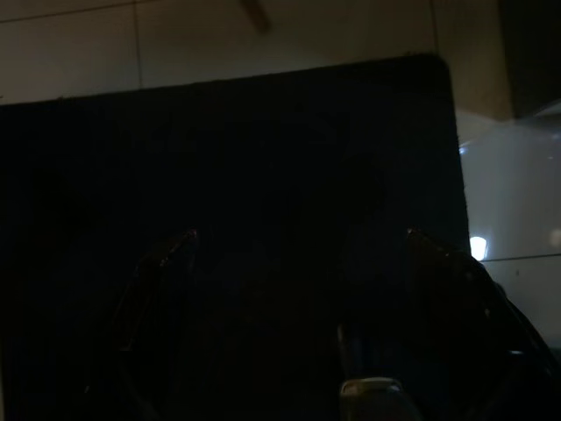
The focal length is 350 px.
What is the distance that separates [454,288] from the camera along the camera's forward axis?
0.269 feet

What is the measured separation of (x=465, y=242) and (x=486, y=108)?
24.7 cm

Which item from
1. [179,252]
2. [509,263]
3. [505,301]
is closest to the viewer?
[505,301]

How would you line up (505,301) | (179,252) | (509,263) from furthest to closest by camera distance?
1. (509,263)
2. (179,252)
3. (505,301)

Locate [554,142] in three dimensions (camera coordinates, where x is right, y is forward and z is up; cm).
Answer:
(48.7, 61.4, 12.2)

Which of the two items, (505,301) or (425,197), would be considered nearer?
(505,301)

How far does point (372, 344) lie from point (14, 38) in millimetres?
987

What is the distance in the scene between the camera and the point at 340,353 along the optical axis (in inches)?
24.33

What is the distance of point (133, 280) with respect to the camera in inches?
3.16

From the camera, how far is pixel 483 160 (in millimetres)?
623

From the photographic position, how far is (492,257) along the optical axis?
611mm

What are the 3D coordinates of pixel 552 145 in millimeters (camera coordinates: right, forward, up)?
(484, 614, 117)

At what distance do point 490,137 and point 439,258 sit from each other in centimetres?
65.0

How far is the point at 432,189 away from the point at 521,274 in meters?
0.21

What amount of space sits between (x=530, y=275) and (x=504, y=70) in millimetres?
372

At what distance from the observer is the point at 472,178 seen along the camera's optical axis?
2.042ft

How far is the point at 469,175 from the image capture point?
2.046 feet

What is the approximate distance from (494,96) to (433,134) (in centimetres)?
13.2

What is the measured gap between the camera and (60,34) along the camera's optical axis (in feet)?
2.48

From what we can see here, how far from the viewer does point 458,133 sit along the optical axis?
63.2cm

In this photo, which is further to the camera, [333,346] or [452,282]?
[333,346]

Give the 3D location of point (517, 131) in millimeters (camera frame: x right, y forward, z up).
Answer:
(427, 622, 144)
